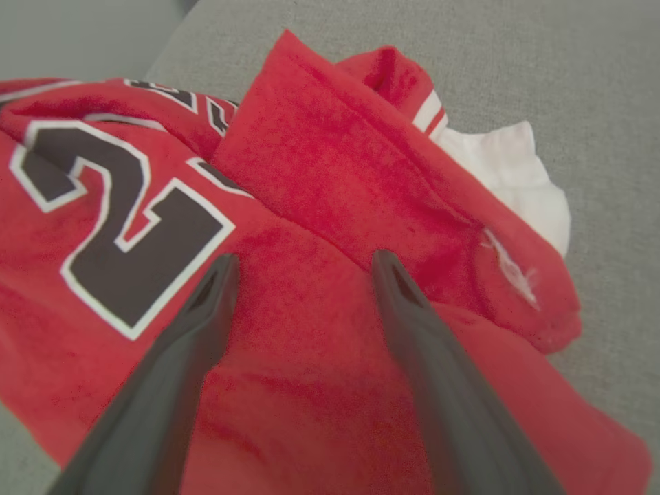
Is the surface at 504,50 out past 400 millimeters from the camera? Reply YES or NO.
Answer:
NO.
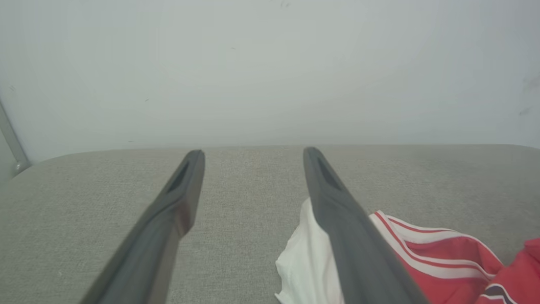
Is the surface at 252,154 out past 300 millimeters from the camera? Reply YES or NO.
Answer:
YES.
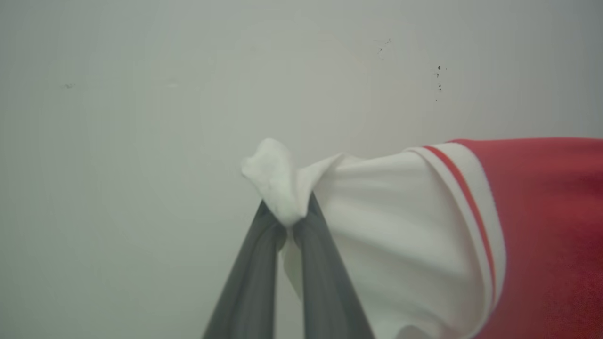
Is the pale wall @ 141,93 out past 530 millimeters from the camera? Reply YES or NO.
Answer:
NO.
